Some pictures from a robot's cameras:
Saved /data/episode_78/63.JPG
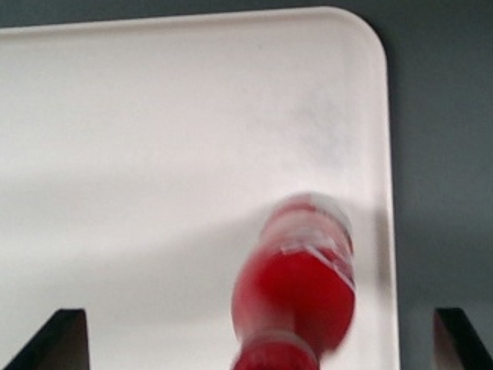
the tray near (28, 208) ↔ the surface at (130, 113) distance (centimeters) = 9.0
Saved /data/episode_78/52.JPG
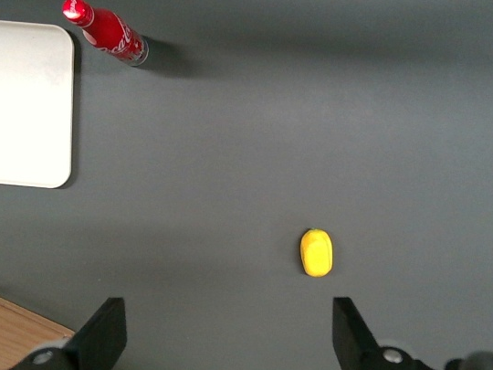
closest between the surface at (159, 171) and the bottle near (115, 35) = bottle near (115, 35)
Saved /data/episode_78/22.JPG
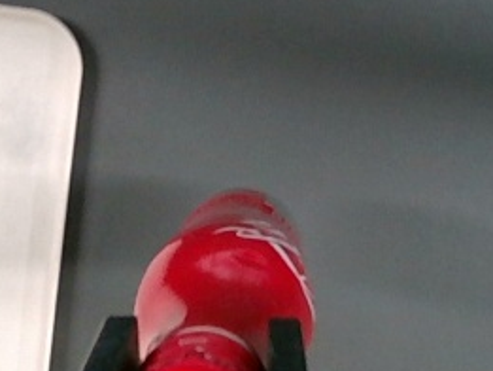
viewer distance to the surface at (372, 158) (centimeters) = 44.7
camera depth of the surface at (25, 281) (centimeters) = 46.4
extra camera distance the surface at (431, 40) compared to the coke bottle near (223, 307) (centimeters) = 25.6
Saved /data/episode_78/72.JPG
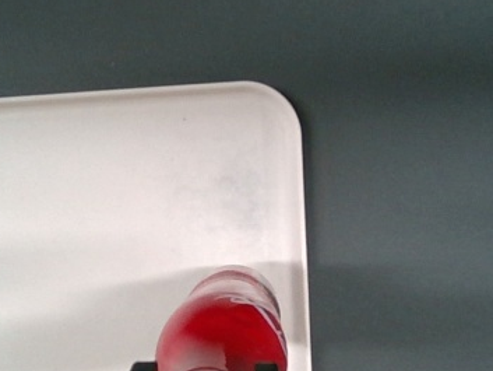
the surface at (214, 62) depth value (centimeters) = 34.2
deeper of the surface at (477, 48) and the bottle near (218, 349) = surface at (477, 48)
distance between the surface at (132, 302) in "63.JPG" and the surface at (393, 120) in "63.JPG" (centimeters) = 19.5
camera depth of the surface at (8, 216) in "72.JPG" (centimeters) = 35.1
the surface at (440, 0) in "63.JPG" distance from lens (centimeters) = 31.8
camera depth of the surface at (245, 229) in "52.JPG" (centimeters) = 60.4
